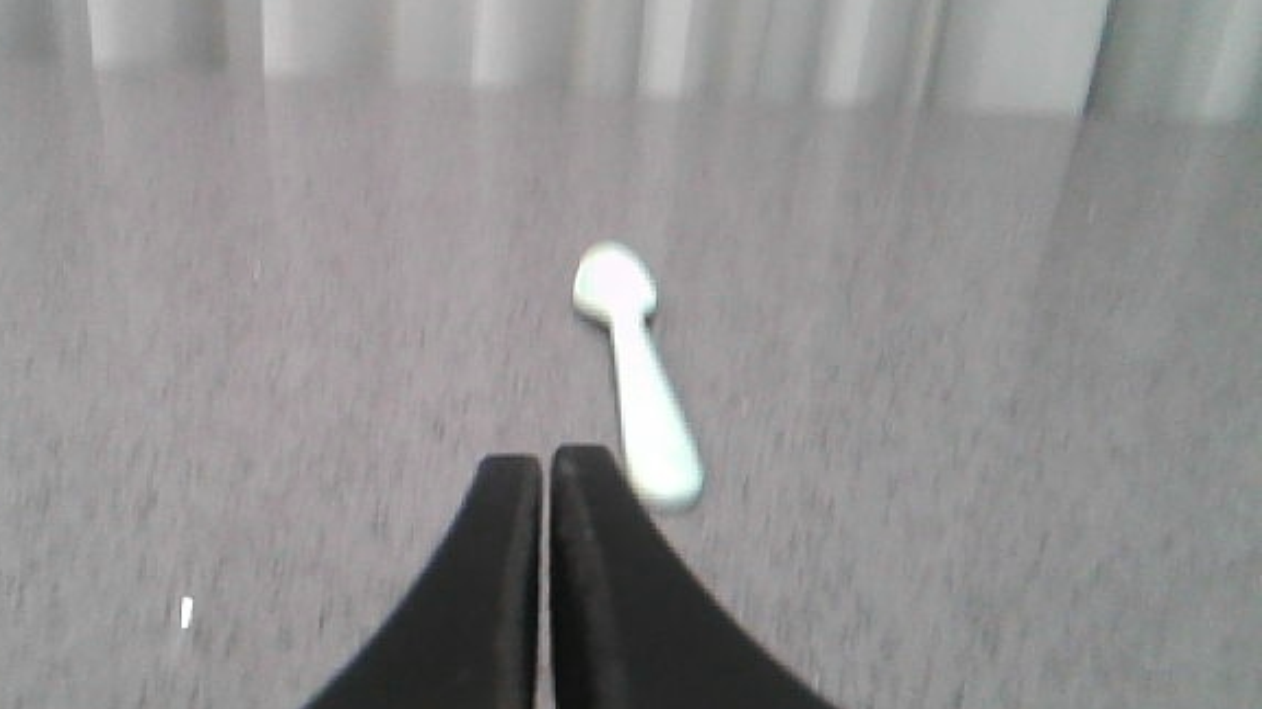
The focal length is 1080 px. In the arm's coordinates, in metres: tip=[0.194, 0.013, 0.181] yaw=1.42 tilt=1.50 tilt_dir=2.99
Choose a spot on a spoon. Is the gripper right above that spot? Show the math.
Spoon: at (613, 289)
Going straight down, the gripper lands: below the picture
Error right in the picture ≈ 0.044 m
Error up in the picture ≈ 0.290 m
Picture right, in the arm's axes = (cos(yaw), sin(yaw)) = (cos(1.42), sin(1.42)) = (0.150, 0.989)
Picture up, in the arm's axes = (-sin(yaw), cos(yaw)) = (-0.989, 0.150)
Move = error right * picture right + error up * picture up = 0.044 * (0.150, 0.989) + 0.290 * (-0.989, 0.150) = (-0.280, 0.087) m
Target = tip + move = (0.194, 0.013) + (-0.280, 0.087) = (-0.086, 0.100) m
Distance to move = sqrt((-0.280)^2 + 0.087^2) = 0.293 m
Lined up (within 0.02 m)? 0.293 >= 0.02, so no
